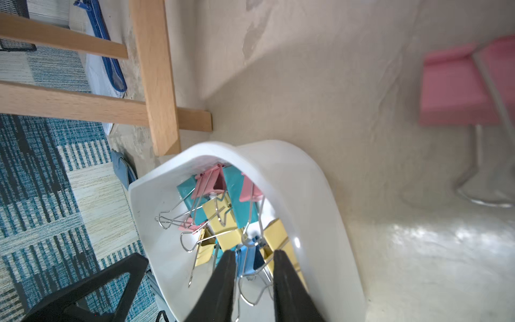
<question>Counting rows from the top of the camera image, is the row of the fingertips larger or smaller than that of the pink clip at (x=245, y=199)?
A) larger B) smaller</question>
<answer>A</answer>
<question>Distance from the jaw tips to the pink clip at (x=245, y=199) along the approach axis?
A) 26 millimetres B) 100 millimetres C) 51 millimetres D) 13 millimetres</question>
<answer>C</answer>
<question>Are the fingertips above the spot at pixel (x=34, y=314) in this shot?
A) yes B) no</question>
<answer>A</answer>
